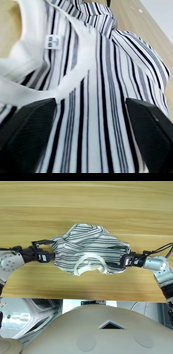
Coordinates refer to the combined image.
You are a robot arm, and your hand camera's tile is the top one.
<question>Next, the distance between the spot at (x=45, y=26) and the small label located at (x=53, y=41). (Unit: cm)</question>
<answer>I'd say 3 centimetres.</answer>
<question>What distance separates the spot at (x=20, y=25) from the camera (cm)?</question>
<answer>Looks like 15 centimetres.</answer>
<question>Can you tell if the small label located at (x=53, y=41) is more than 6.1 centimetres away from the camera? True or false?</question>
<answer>True</answer>
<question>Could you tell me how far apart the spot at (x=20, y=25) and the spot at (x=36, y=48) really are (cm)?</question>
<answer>Best guess: 5 centimetres.</answer>
